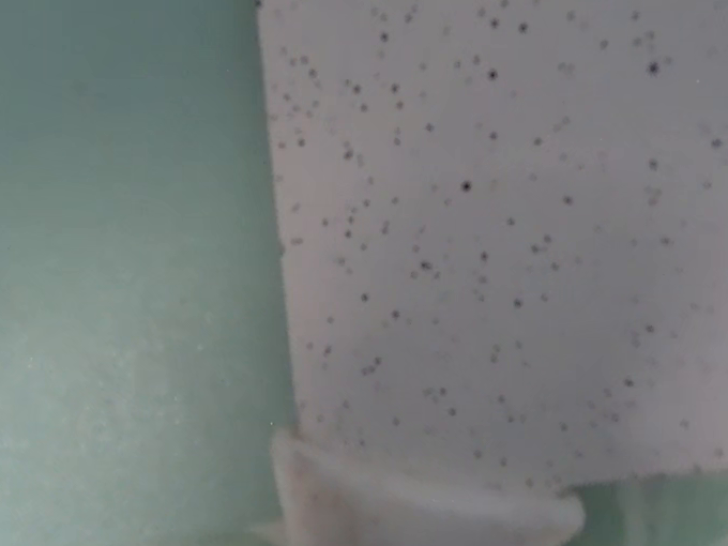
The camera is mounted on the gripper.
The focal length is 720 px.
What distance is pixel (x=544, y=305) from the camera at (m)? About 0.084 metres
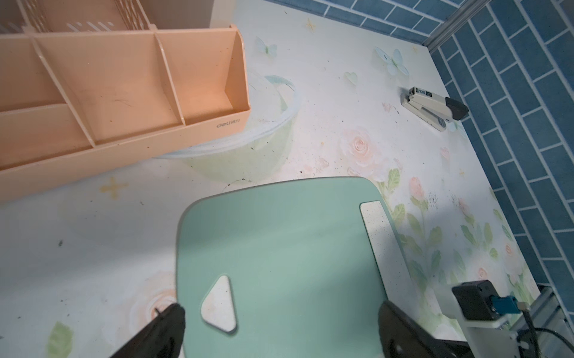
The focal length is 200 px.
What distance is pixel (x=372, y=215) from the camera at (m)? About 0.342 metres
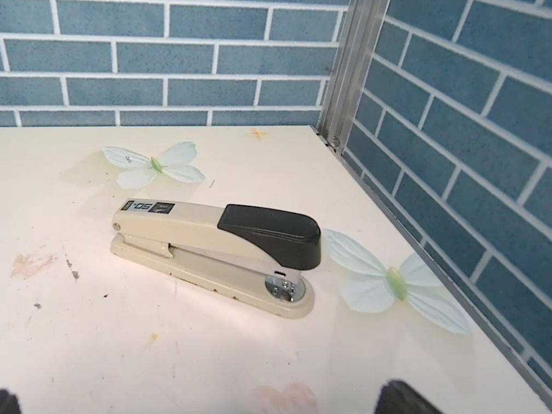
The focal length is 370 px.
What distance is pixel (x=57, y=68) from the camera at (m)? About 0.378 metres
